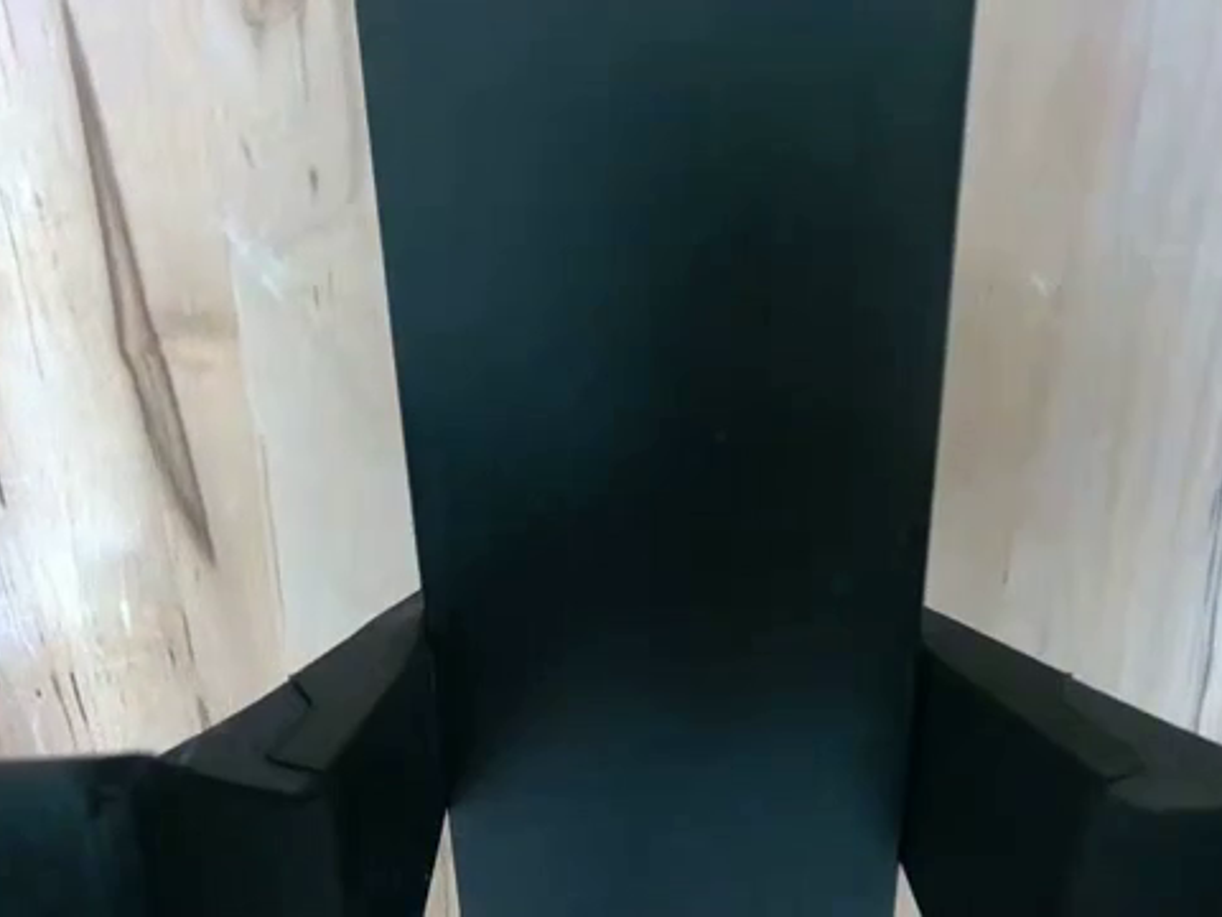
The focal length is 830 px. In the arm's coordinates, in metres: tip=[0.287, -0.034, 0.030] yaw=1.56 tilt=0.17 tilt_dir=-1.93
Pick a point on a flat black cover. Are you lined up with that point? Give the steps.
Flat black cover: at (670, 360)
Going straight down, the gripper lands at: (653, 603)
Gap right in the image: about 0.003 m
Gap up in the image: about 0.037 m
Image right, in the arm's axes = (cos(yaw), sin(yaw)) = (cos(1.56), sin(1.56)) = (0.011, 1.000)
Image up, in the arm's axes = (-sin(yaw), cos(yaw)) = (-1.000, 0.011)
Move = gap right * image right + gap up * image up = 0.003 * (0.011, 1.000) + 0.037 * (-1.000, 0.011) = (-0.037, 0.003) m
New position = tip + move = (0.287, -0.034) + (-0.037, 0.003) = (0.250, -0.031) m
Distance to move = sqrt((-0.037)^2 + 0.003^2) = 0.037 m
Lined up (within 0.02 m)? 0.037 >= 0.02, so no
